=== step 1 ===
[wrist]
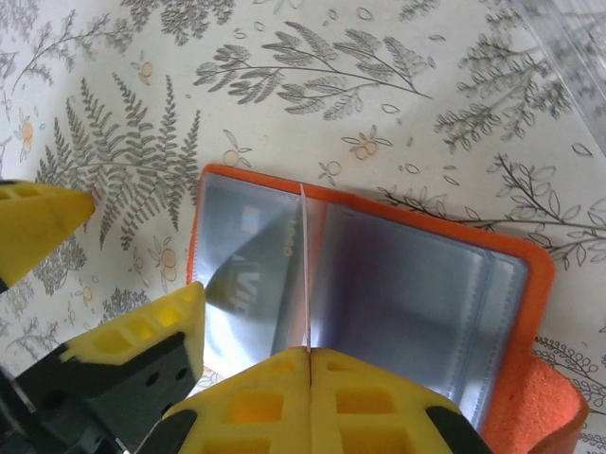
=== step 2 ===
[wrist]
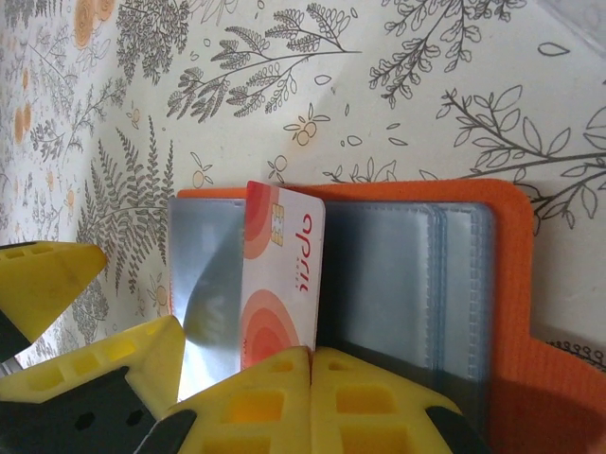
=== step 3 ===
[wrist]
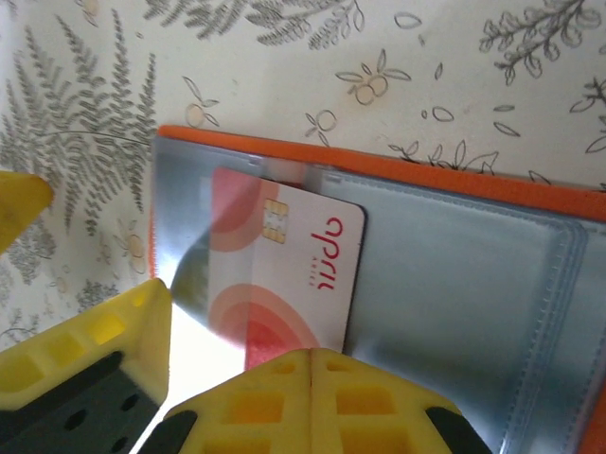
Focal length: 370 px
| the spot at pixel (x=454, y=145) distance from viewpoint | 8.5cm |
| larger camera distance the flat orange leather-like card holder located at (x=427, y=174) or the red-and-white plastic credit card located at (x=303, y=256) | the red-and-white plastic credit card |
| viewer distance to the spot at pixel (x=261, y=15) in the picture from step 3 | 10.7cm |
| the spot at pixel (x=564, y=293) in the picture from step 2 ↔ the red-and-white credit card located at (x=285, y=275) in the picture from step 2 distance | 6.2cm |
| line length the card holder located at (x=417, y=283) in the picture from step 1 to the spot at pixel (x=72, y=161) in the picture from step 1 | 22.3cm |
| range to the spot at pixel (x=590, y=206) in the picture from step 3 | 7.2cm |
